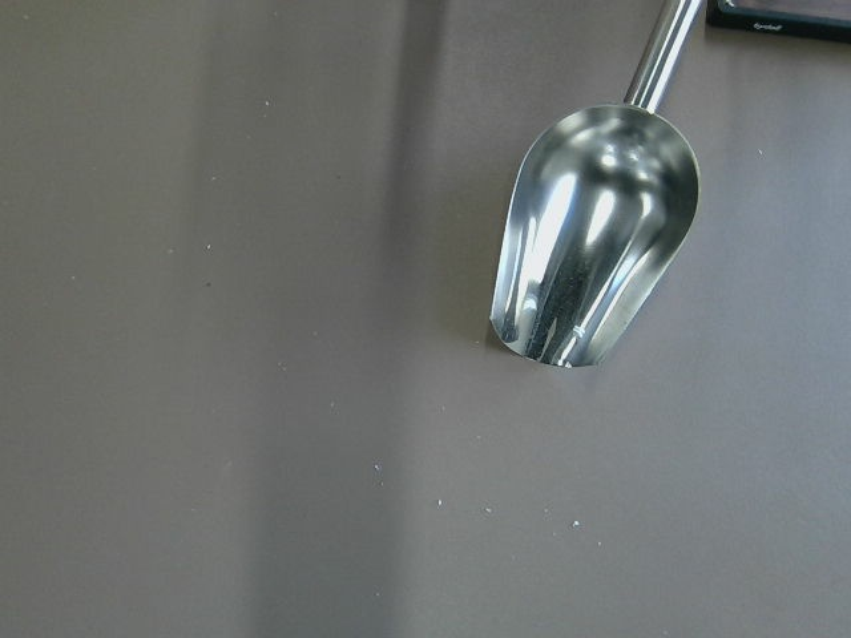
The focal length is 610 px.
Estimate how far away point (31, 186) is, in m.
0.388
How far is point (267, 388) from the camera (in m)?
0.376
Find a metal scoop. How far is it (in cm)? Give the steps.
Position in the image: (604, 200)
Endpoints: (523, 162), (697, 196)
Span in pixels = √((697 - 523)² + (196 - 162)²) = 177 px
Physical span ≈ 9.5 cm
Distance = focal length · physical span / span in pixels = 610 · 9.5 / 177 = 32.7 cm
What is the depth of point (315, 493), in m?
0.372
